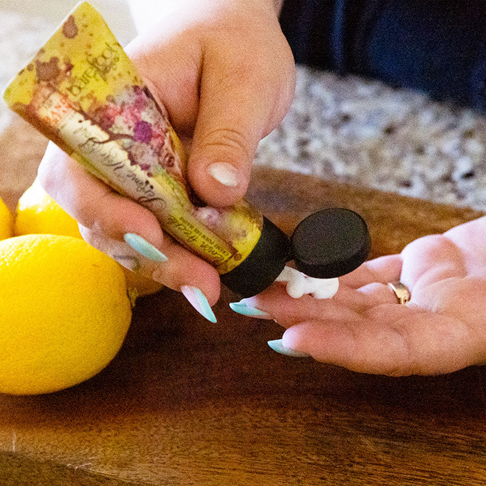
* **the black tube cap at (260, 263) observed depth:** 27.8 cm
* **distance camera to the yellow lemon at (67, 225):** 33.4 cm
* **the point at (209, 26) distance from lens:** 33.9 cm
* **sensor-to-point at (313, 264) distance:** 27.6 cm
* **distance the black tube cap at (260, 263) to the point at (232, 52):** 9.9 cm
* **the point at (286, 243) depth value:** 28.5 cm
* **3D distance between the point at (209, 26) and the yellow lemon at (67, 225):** 10.3 cm
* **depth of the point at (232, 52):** 32.8 cm
